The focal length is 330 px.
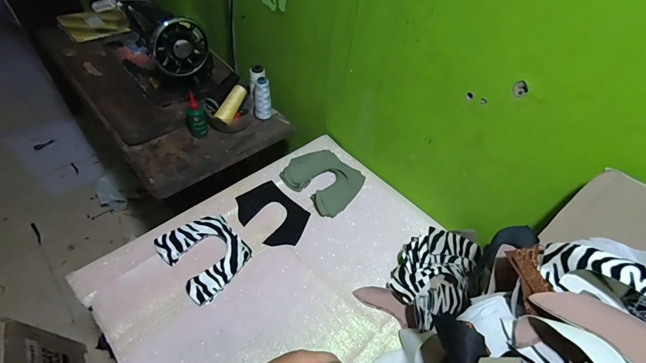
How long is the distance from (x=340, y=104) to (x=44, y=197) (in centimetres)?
150.0

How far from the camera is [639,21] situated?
0.359 meters

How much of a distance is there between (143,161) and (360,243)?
0.527m

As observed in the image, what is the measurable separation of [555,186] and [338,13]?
490 millimetres

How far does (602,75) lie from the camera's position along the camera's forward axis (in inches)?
15.79

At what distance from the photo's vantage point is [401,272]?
23.97 inches

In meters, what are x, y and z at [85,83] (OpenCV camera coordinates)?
(-0.637, -0.263, 0.890)

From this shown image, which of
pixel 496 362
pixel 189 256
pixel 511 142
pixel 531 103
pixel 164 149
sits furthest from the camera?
pixel 164 149

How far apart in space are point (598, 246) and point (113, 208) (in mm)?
1648

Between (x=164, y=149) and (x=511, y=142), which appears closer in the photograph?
(x=511, y=142)

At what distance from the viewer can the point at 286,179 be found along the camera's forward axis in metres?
0.747

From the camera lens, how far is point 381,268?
2.100 feet

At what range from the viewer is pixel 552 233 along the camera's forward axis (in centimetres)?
48.0

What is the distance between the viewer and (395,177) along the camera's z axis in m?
0.785

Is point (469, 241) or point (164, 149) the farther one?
point (164, 149)

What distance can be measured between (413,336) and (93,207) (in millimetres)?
1492

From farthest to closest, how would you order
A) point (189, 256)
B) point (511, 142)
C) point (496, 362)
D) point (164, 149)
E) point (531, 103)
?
1. point (164, 149)
2. point (189, 256)
3. point (511, 142)
4. point (531, 103)
5. point (496, 362)

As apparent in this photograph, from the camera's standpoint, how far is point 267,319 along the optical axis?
0.563 m

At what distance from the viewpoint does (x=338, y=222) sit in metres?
0.702

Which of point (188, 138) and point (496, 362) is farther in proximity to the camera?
point (188, 138)

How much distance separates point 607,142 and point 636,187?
0.063 m

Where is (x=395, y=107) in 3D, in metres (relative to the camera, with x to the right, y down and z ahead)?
(0.147, -0.151, 0.673)

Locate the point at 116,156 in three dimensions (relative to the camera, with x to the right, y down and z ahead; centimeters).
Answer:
(-99.6, -11.8, 159.9)
